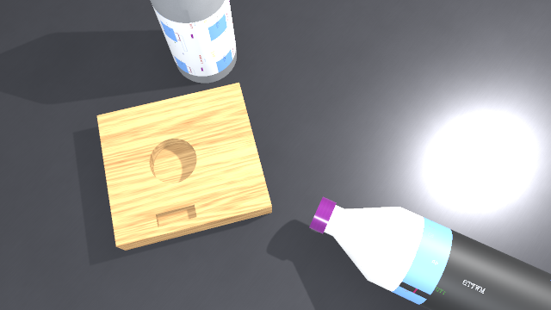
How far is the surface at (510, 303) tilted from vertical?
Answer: about 75 degrees
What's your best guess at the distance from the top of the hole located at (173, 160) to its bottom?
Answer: about 1.6 cm
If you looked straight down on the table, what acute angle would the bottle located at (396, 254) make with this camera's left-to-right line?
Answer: about 25 degrees
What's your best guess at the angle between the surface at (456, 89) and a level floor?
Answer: about 0 degrees
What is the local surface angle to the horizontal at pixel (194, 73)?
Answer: about 89 degrees
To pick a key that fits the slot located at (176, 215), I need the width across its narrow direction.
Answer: about 1.2 cm
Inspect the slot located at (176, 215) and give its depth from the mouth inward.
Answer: about 0.8 cm
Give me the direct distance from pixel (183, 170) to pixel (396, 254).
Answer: about 21.1 cm
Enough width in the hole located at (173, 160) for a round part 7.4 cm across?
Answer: no
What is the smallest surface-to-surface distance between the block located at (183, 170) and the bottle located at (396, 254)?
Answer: about 3.8 cm
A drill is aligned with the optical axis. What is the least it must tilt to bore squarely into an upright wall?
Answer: about 71 degrees
